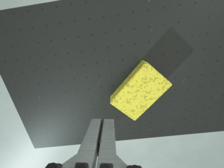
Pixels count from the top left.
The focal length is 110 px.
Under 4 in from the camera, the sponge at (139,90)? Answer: no
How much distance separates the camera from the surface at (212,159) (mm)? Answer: 301
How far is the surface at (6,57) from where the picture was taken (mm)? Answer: 220
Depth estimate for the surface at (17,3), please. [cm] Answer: 19
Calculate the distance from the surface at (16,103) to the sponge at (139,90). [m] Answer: 0.27
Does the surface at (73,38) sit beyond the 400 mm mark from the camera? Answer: no
